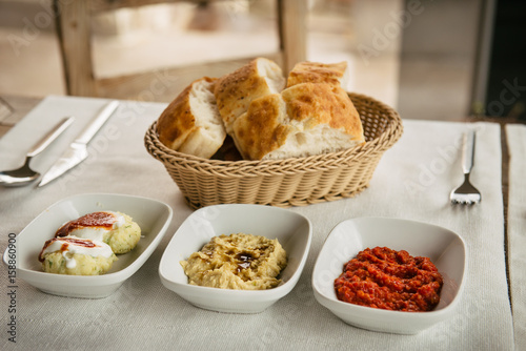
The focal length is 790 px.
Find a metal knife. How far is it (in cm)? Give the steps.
Pixel: (79, 145)
Endpoints: (40, 186), (117, 101)
Span in the image = √((117 - 40)² + (186 - 101)²) = 115 px
Real span ≈ 11.1 cm
Depth = focal length × real span / span in the image = 790 × 11.1 / 115 = 76.3 cm
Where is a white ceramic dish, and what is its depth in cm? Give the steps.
Pixel: (73, 210)
Endpoints: (5, 263), (172, 214)
Span in the image = √((172 - 5)² + (263 - 214)²) = 174 px
Real span ≈ 13.1 cm
Depth = focal length × real span / span in the image = 790 × 13.1 / 174 = 59.5 cm
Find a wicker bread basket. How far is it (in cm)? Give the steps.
Pixel: (287, 170)
Endpoints: (178, 185), (401, 135)
Span in the image = √((401 - 178)² + (185 - 135)²) = 229 px
Real span ≈ 18.9 cm
Depth = focal length × real span / span in the image = 790 × 18.9 / 229 = 65.2 cm
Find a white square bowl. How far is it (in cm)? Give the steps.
Pixel: (398, 241)
Endpoints: (312, 271), (466, 269)
Span in the image = √((466 - 312)² + (271 - 269)²) = 154 px
Real span ≈ 11.3 cm
Depth = focal length × real span / span in the image = 790 × 11.3 / 154 = 58.0 cm
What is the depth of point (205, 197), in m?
0.664
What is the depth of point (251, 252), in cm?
58.5
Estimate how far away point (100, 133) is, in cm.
82.5
